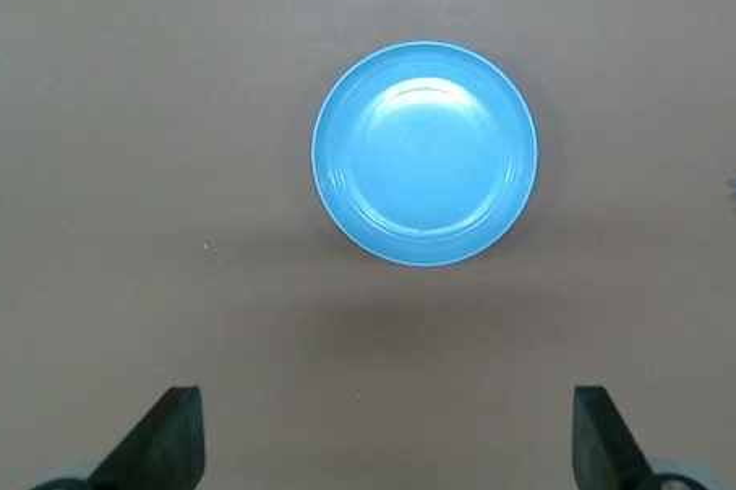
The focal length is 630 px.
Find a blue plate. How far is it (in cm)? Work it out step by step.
Pixel: (422, 135)
Opposite edges: (345, 74), (503, 232)
Apparent span = √((503 - 345)² + (232 - 74)²) = 223 px
True span ≈ 19.7 cm
Distance = focal length × true span / apparent span = 630 × 19.7 / 223 = 55.7 cm
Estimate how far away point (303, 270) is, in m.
0.585
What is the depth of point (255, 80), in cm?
56.8
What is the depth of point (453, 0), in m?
0.563
